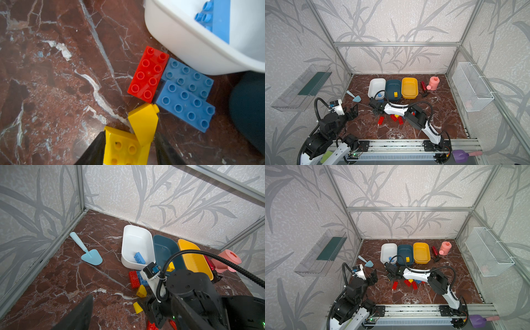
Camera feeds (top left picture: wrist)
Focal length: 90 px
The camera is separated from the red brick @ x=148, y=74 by 4.6 in.
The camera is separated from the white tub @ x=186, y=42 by 4.0 in.
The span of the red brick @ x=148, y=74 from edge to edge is 1.3 in.
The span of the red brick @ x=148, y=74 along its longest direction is 2.5 in.
